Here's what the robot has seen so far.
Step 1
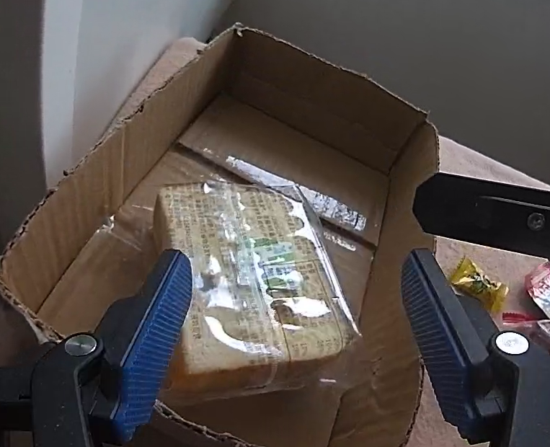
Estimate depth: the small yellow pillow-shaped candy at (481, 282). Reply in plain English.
About 0.295m from the camera.

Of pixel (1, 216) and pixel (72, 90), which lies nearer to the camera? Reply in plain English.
That's pixel (72, 90).

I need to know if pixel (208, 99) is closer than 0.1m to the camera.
no

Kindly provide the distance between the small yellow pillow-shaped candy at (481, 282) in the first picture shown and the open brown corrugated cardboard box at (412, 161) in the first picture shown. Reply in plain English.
Looks like 0.102m.

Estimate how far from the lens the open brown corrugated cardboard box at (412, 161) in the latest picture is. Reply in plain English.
Roughly 0.306m.

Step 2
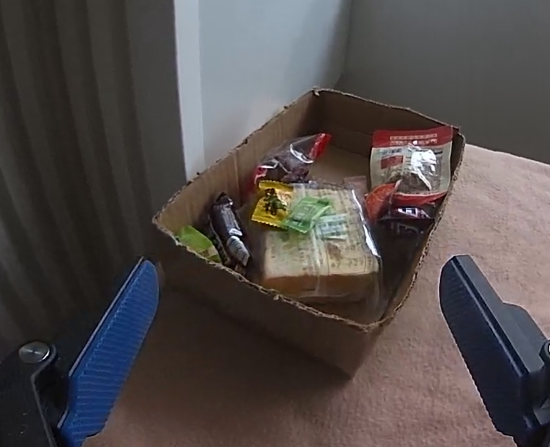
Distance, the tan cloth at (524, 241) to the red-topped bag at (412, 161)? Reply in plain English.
About 0.133m, straight-line.

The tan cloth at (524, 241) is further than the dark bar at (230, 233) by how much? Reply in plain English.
Close to 0.053m.

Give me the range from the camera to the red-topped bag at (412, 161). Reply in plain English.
0.363m or so.

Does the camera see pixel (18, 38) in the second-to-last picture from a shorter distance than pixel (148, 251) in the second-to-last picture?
yes

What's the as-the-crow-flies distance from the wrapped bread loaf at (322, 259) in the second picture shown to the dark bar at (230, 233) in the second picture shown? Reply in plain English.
About 0.066m, straight-line.

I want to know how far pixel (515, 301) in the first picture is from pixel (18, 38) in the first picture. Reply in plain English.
Roughly 0.353m.

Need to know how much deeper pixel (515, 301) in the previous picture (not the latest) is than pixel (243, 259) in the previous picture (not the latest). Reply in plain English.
By about 0.098m.

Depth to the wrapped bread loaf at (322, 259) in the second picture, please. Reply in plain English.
I'd estimate 0.298m.

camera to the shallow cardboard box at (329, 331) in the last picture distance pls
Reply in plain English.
About 0.246m from the camera.

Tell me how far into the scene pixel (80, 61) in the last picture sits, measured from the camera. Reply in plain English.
Looks like 0.316m.

